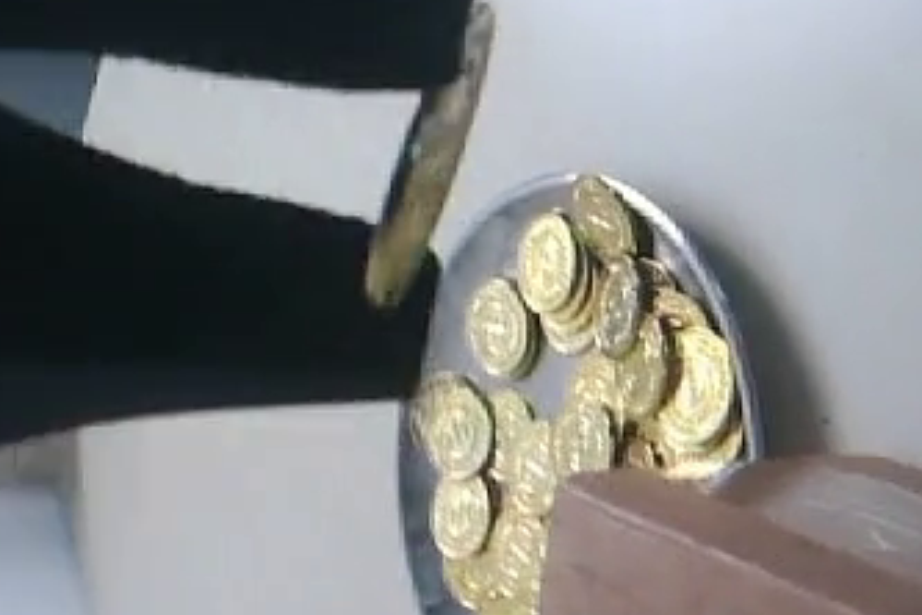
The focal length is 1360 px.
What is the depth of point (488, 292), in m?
0.52
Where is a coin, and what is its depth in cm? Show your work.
Location: (499, 322)
Opposite edges: (503, 278), (503, 375)
Span in the image = 375 - 278 = 97 px
Real span ≈ 3.6 cm
Distance from the camera = focal length × real span / span in the image = 1360 × 3.6 / 97 = 50.5 cm
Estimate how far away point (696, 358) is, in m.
0.41
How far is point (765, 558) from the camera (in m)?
0.27
